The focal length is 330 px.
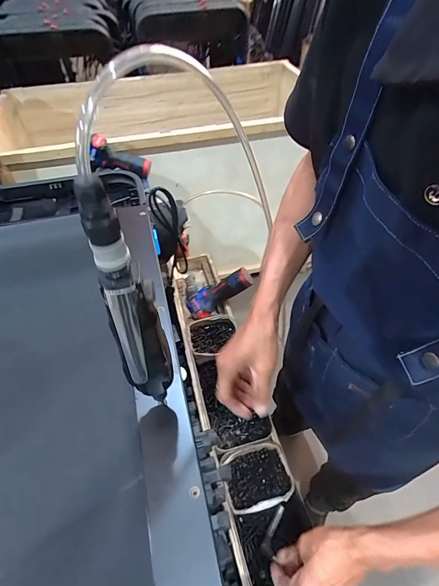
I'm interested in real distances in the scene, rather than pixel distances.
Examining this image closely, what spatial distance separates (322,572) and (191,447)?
23.0 centimetres

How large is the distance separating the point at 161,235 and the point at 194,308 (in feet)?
0.78

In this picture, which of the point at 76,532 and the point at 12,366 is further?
the point at 12,366

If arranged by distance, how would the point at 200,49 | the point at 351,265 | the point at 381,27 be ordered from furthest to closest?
the point at 200,49 > the point at 351,265 > the point at 381,27

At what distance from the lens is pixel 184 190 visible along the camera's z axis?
1262 millimetres

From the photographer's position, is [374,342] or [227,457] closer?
[374,342]

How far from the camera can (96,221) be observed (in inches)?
8.47

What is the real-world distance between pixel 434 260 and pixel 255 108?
1.73 metres

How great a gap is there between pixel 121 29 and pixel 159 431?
73.76 inches

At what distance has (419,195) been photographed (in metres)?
0.24

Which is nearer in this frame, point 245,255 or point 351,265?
point 351,265

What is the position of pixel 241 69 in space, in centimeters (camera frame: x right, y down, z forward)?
(10.0, -103.3, 154.1)

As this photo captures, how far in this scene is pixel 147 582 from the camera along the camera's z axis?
33.5 centimetres

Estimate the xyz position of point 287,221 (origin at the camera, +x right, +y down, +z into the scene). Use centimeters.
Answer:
(9.6, -10.1, 46.8)

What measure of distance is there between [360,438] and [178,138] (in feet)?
3.27

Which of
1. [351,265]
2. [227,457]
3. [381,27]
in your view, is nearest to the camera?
[381,27]

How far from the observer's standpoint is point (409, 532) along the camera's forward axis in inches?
14.94

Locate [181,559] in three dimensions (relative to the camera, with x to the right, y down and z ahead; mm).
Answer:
(-37, 262, 327)

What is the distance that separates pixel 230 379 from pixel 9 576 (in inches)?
11.63

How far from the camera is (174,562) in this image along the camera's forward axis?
12.84 inches

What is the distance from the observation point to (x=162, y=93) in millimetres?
1566

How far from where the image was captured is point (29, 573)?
327 millimetres

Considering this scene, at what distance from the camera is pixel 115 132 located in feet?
5.19
